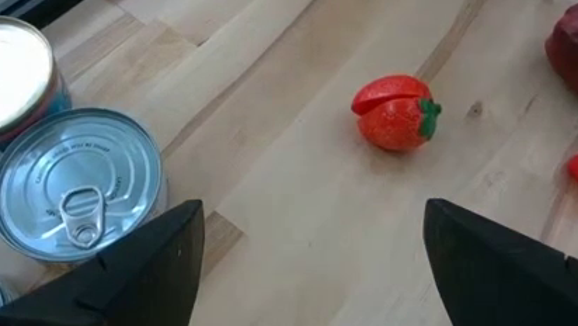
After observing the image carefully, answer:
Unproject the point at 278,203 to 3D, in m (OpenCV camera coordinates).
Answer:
(-0.006, 0.023, 0.267)

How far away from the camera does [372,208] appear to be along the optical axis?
27.1 centimetres

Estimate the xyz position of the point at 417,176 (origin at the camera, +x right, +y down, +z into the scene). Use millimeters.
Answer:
(79, 8, 283)

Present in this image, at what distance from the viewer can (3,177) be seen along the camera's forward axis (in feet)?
0.738

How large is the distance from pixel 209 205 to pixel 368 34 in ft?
0.570

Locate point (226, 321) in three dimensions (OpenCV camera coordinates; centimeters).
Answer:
(-3.2, 8.0, 23.6)

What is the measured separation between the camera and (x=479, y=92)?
0.317m

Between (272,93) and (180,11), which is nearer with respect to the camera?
(272,93)

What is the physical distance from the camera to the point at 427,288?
9.93 inches

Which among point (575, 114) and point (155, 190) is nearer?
point (155, 190)

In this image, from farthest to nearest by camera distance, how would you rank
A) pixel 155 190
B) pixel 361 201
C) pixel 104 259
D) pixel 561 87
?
pixel 561 87, pixel 361 201, pixel 155 190, pixel 104 259

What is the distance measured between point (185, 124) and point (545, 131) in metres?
0.238

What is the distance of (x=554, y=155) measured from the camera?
0.299 meters

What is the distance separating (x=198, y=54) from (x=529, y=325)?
280mm

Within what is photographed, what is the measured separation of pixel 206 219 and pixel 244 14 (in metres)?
0.161

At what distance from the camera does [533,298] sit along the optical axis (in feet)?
0.230

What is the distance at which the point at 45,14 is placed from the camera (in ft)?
1.011

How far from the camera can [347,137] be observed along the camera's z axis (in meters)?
0.291

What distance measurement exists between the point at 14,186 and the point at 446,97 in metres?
0.268

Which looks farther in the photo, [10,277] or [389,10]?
[389,10]

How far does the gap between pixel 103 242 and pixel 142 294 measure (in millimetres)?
161

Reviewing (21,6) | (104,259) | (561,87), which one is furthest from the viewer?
(561,87)

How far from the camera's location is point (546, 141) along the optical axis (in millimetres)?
303
